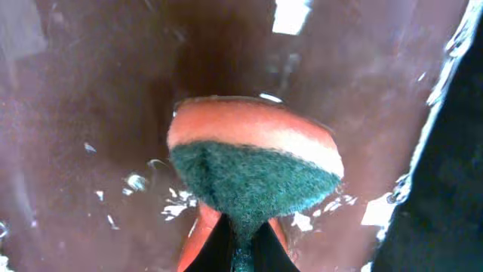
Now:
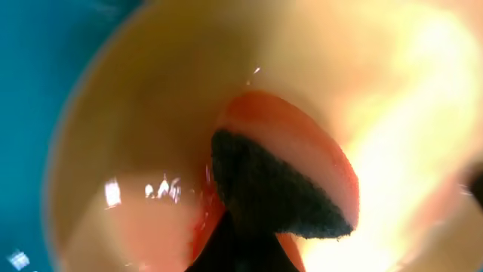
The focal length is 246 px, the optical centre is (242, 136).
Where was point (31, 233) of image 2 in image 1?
out of view
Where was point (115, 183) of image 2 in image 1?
out of view
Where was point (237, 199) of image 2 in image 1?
moved
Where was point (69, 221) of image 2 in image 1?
out of view
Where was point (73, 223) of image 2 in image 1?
out of view
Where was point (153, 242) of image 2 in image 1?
out of view
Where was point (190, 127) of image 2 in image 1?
out of view
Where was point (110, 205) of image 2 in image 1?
out of view
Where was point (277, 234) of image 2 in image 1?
on the gripper
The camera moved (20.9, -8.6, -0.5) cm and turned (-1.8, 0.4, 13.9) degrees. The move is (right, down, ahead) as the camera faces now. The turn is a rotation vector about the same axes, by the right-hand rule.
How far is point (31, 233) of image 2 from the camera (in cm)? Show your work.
In image 1: out of view, so can't triangulate
Depth by eye ≈ 9.7 cm
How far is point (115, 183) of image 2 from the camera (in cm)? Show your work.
In image 1: out of view, so can't triangulate
Depth by eye ≈ 8.8 cm
